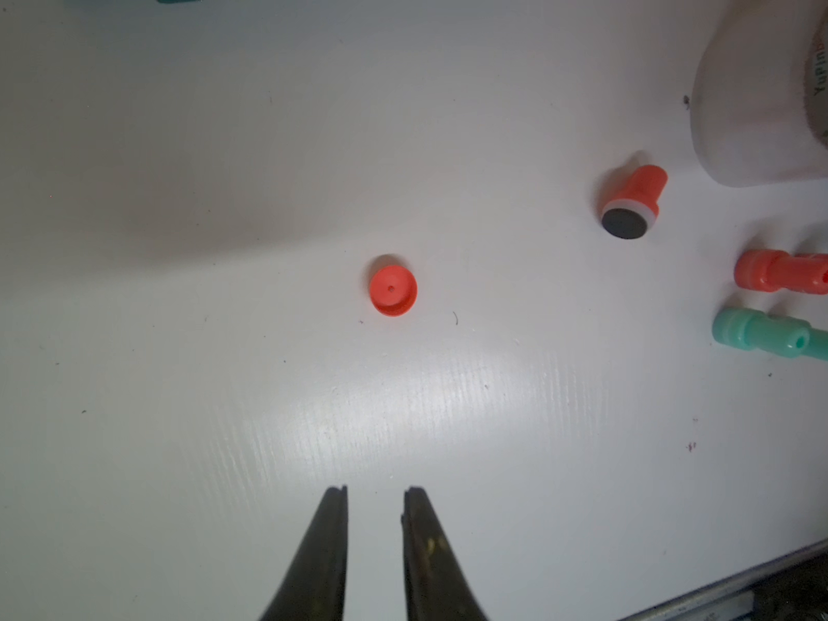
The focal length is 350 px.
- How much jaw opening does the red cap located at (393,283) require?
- roughly 2.7 centimetres
